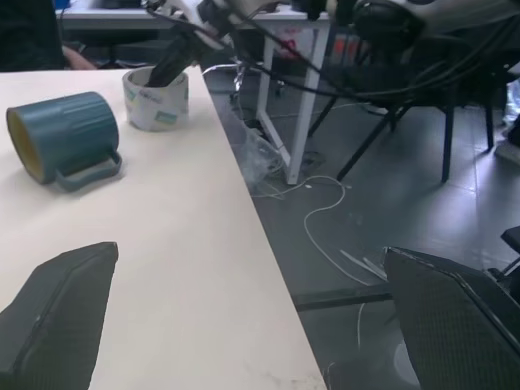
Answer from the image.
Suppose the tape roll stays put and the dark teal mug gets nudged away from it. Seen from the camera, does the dark teal mug slide left or right?
Left
With the camera looking straight north, which compass direction, east or west, leads from the tape roll toward the dark teal mug?
West
